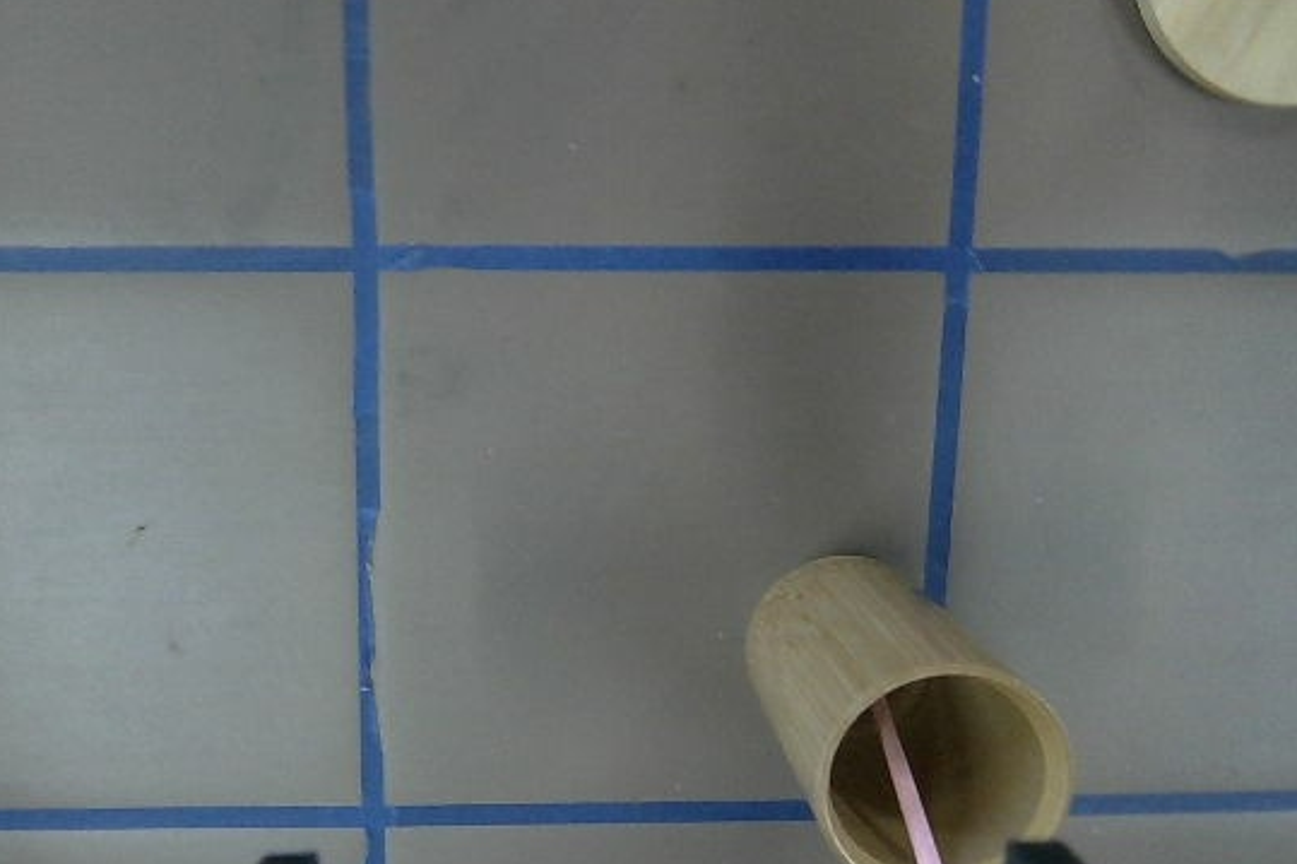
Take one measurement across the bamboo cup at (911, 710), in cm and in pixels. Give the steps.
Actual size ≈ 7.5 cm
Opposite edges: (814, 808), (977, 645)
Apparent size = √((977 - 814)² + (808 - 645)²) = 231 px
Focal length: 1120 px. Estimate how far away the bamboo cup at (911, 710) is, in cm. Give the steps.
Depth = focal length × actual size / apparent size = 1120 × 7.5 / 231 = 36.4 cm
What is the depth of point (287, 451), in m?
0.456
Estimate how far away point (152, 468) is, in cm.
45.5
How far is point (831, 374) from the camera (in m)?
0.456
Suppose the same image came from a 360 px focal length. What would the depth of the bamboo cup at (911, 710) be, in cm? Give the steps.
Depth = focal length × actual size / apparent size = 360 × 7.5 / 231 = 11.7 cm
